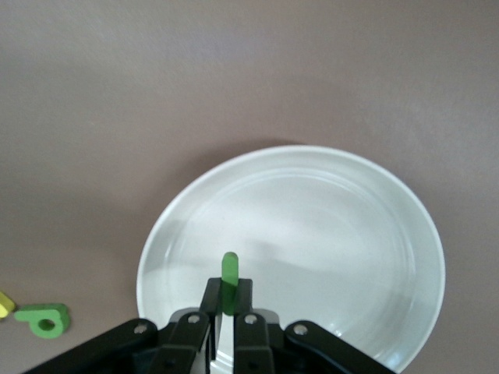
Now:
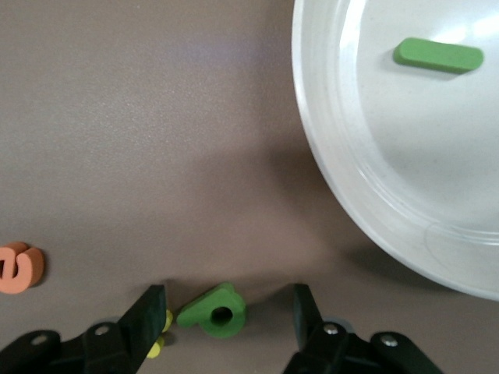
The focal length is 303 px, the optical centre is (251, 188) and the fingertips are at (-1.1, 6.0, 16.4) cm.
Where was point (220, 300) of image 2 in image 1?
[51, 316]
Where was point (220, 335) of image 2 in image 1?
[40, 334]
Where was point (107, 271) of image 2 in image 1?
out of view
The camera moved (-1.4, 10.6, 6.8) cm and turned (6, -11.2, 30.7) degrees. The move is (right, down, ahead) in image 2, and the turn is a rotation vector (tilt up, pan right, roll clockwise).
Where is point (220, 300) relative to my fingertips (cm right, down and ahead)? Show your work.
Match in image 1: (51, 316)
Lens distortion: small
Without the rotation = (51, 316) rotated by (-6, 11.2, -30.7) degrees = (211, 412)
Shift in y = 412 - 300 = 112 px
Pixels from centre = 412 - 188 = 224 px
Depth = (focal length * move down - pixels from centre * move ahead) / shift = (303 * 10.6 - 224 * 6.8) / 112 = (3211.8 - 1523.2) / 112 = 1688.6 / 112 = 15.1 cm
Right of the camera = (x - centre x) * depth / focal length = (220 - 251) * 15.1 / 303 = -1.5 cm
Down from the camera = (y - centre y) * depth / focal length = (300 - 188) * 15.1 / 303 = 5.6 cm
Offset = (right, down, depth) - fingertips = (-1.5, 5.6, 15.1) - (-1.1, 6.0, 16.4) = (-0.4, -0.4, -1.3) cm
Between the fingers? yes
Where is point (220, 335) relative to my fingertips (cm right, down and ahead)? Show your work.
Match in image 1: (40, 334)
Lens distortion: small
Without the rotation = (40, 334) rotated by (-6, 11.2, -30.7) degrees = (211, 433)
Shift in y = 433 - 335 = 98 px
Pixels from centre = 433 - 188 = 245 px
Depth = (focal length * move down - pixels from centre * move ahead) / shift = (303 * 10.6 - 245 * 6.8) / 98 = (3211.8 - 1666) / 98 = 1545.8 / 98 = 15.8 cm
Right of the camera = (x - centre x) * depth / focal length = (220 - 251) * 15.8 / 303 = -1.6 cm
Down from the camera = (y - centre y) * depth / focal length = (335 - 188) * 15.8 / 303 = 7.7 cm
Offset = (right, down, depth) - fingertips = (-1.6, 7.7, 15.8) - (-1.1, 6.0, 16.4) = (-0.5, 1.7, -0.6) cm
Between the fingers? maybe
